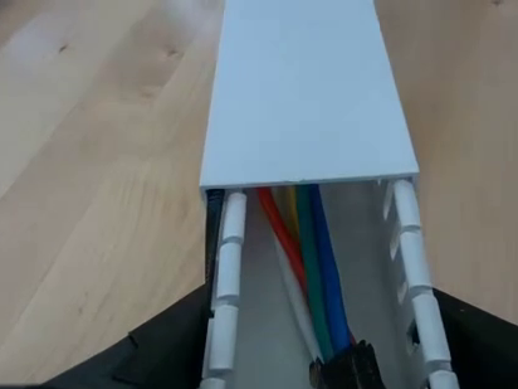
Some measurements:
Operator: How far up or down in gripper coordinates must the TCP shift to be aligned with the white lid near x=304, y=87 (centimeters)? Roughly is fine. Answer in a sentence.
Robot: The up/down move of the end effector in its own frame that lines it up with the white lid near x=304, y=87 is 5 cm up.
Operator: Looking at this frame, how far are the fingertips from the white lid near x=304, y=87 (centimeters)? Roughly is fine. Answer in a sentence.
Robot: The fingertips are 6 cm from the white lid near x=304, y=87.
